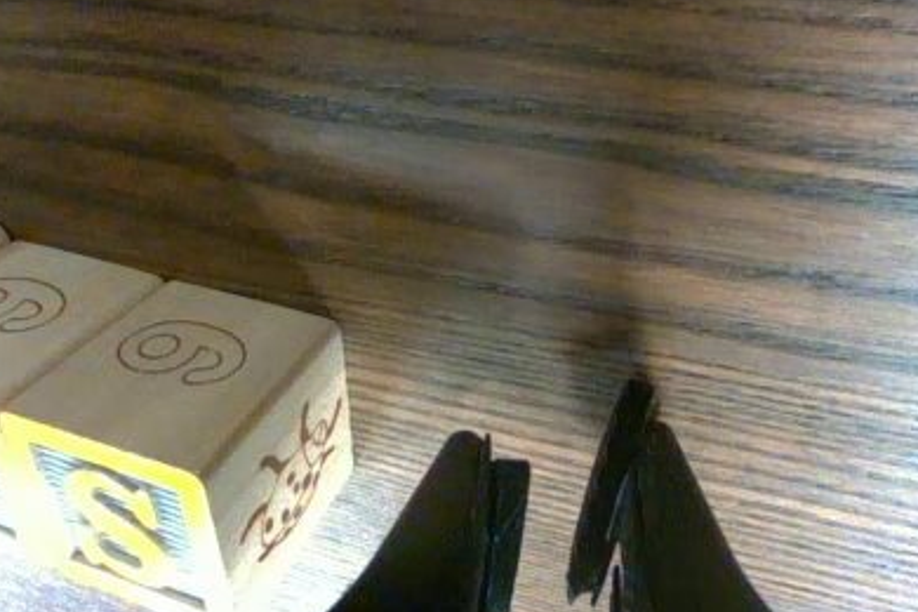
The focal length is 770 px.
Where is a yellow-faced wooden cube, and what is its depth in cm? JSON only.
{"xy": [177, 434], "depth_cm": 9.0}
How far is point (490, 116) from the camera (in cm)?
8.9
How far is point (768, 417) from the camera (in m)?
0.094
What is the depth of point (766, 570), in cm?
10.5
